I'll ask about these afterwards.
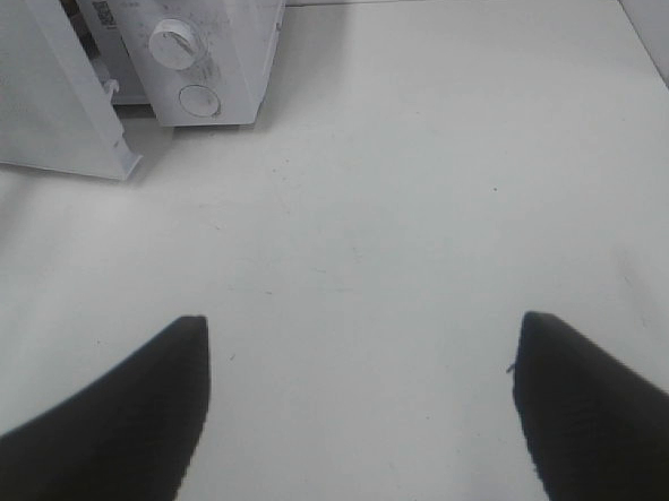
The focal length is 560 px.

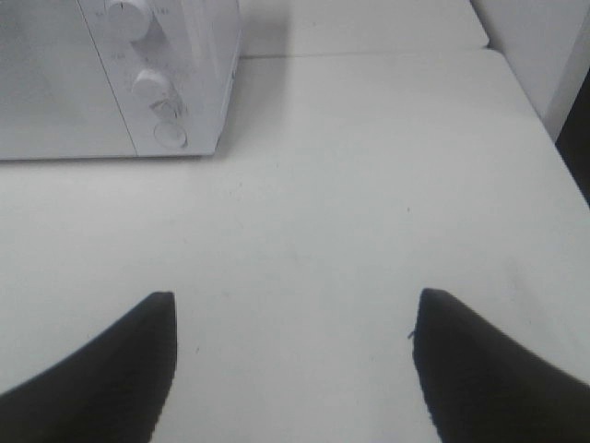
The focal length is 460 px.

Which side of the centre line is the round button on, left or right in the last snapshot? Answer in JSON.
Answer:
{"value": "left"}
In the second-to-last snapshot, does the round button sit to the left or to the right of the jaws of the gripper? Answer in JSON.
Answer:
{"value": "left"}
